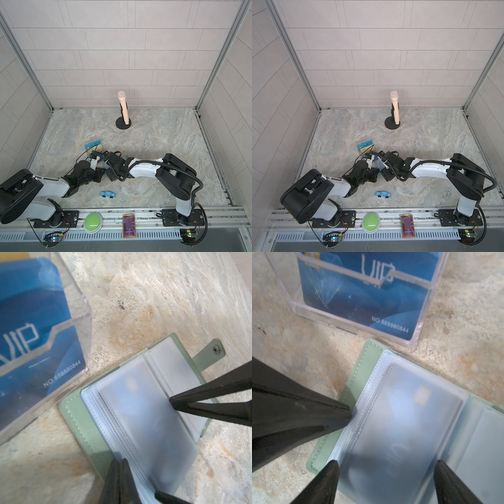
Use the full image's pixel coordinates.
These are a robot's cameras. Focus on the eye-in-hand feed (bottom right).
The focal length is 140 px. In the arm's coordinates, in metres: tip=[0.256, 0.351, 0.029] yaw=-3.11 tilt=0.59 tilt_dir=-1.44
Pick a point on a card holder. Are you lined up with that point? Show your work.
Card holder: pixel (363, 365)
Going straight down, the gripper lands at: (382, 466)
Gap right in the image ≈ -0.014 m
Gap up in the image ≈ 0.066 m
Image right, in the arm's axes = (cos(yaw), sin(yaw)) = (cos(-3.11), sin(-3.11)) = (-1.000, -0.032)
Image up, in the arm's axes = (-sin(yaw), cos(yaw)) = (0.032, -1.000)
Move = gap right × image right + gap up × image up = -0.014 × (-1.000, -0.032) + 0.066 × (0.032, -1.000) = (0.016, -0.066) m
Target = tip + move = (0.256, 0.351) + (0.016, -0.066) = (0.272, 0.285) m
Length of the move = √(0.016² + (-0.066)²) = 0.068 m
Lined up (within 0.02 m)? 0.068 ≥ 0.02, so no
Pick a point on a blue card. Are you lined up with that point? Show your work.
Blue card: pixel (407, 422)
Going straight down, the gripper lands at: (382, 466)
Gap right in the image ≈ 0.017 m
Gap up in the image ≈ 0.028 m
Image right, in the arm's axes = (cos(yaw), sin(yaw)) = (cos(-3.11), sin(-3.11)) = (-1.000, -0.032)
Image up, in the arm's axes = (-sin(yaw), cos(yaw)) = (0.032, -1.000)
Move = gap right × image right + gap up × image up = 0.017 × (-1.000, -0.032) + 0.028 × (0.032, -1.000) = (-0.016, -0.029) m
Target = tip + move = (0.256, 0.351) + (-0.016, -0.029) = (0.240, 0.322) m
Length of the move = √((-0.016)² + (-0.029)²) = 0.033 m
Lined up (within 0.02 m)? 0.033 ≥ 0.02, so no
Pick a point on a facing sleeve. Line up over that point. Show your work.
Facing sleeve: pixel (503, 448)
Going straight down, the gripper lands at: (382, 466)
Gap right in the image ≈ 0.082 m
Gap up in the image ≈ 0.011 m
Image right, in the arm's axes = (cos(yaw), sin(yaw)) = (cos(-3.11), sin(-3.11)) = (-1.000, -0.032)
Image up, in the arm's axes = (-sin(yaw), cos(yaw)) = (0.032, -1.000)
Move = gap right × image right + gap up × image up = 0.082 × (-1.000, -0.032) + 0.011 × (0.032, -1.000) = (-0.082, -0.014) m
Target = tip + move = (0.256, 0.351) + (-0.082, -0.014) = (0.174, 0.337) m
Length of the move = √((-0.082)² + (-0.014)²) = 0.083 m
Lined up before moving (within 0.02 m)? 0.083 ≥ 0.02, so no
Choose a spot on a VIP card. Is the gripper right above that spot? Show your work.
VIP card: pixel (363, 295)
Going straight down, the gripper lands at: (382, 466)
Gap right in the image ≈ -0.011 m
Gap up in the image ≈ 0.105 m
Image right, in the arm's axes = (cos(yaw), sin(yaw)) = (cos(-3.11), sin(-3.11)) = (-1.000, -0.032)
Image up, in the arm's axes = (-sin(yaw), cos(yaw)) = (0.032, -1.000)
Move = gap right × image right + gap up × image up = -0.011 × (-1.000, -0.032) + 0.105 × (0.032, -1.000) = (0.014, -0.105) m
Target = tip + move = (0.256, 0.351) + (0.014, -0.105) = (0.270, 0.246) m
Length of the move = √(0.014² + (-0.105)²) = 0.106 m
Lined up (within 0.02 m)? 0.106 ≥ 0.02, so no
